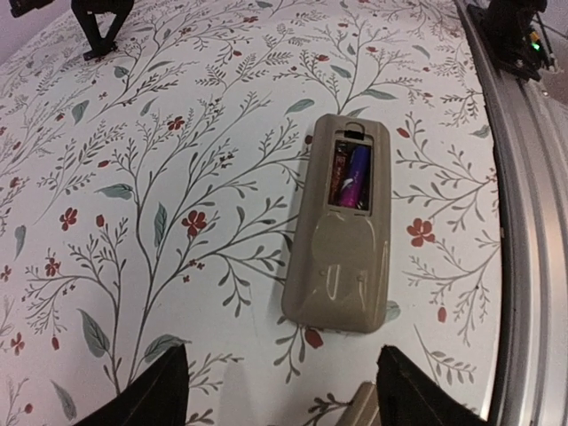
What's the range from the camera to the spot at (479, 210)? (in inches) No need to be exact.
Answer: 7 inches
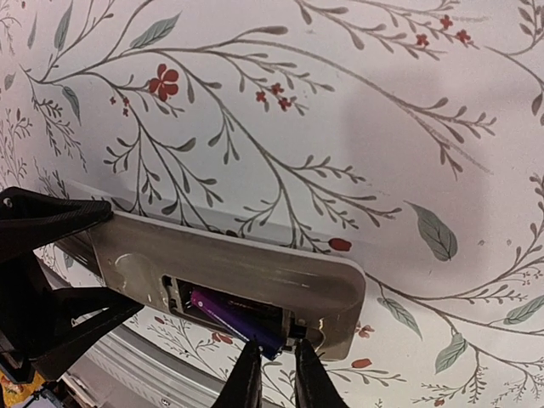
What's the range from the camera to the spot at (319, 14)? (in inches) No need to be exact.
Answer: 3 inches
